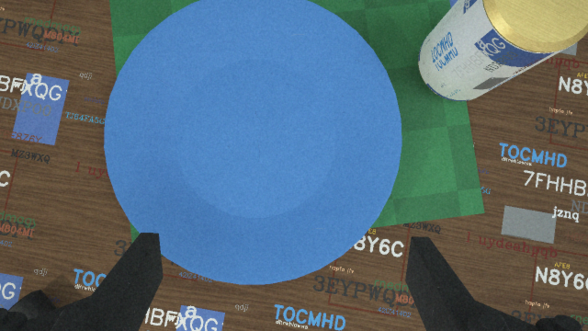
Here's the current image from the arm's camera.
**Is the can at (x=496, y=42) right of the gripper or left of it?**
Right

**Is the plate at (x=253, y=138) right of the gripper or left of it?**
Left

**Is the spot at (x=310, y=39) right of the gripper or left of it?**
Right

**Is the spot at (x=477, y=226) right of the gripper or left of it?**
Right

**What side-to-side motion aligns the claw with the spot at (x=277, y=154)?**
Left: 8 mm

**For pointing straight at the can at (x=496, y=42), is the needed shift up or down in the camera frame?**
Up

**If the end effector travels 500 mm straight along where it's pointed, does it stop short of the plate at (x=253, y=138)?**
No

